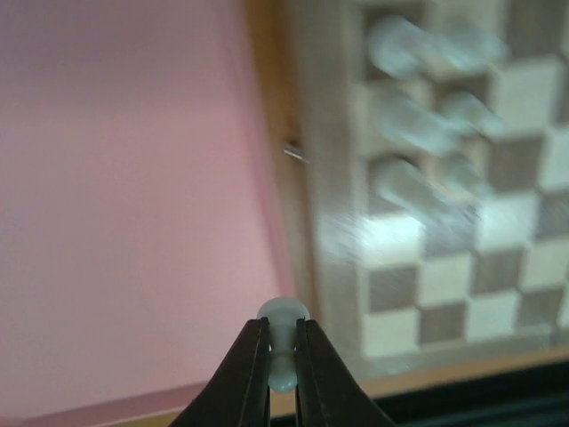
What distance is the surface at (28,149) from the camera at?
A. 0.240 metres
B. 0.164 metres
B
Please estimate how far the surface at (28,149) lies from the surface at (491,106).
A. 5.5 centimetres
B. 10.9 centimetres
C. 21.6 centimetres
C
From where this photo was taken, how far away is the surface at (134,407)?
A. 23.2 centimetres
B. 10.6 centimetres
A
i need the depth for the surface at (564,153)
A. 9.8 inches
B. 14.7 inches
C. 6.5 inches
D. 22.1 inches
C
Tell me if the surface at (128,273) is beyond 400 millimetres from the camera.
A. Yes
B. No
B
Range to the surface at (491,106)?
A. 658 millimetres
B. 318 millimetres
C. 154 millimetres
C
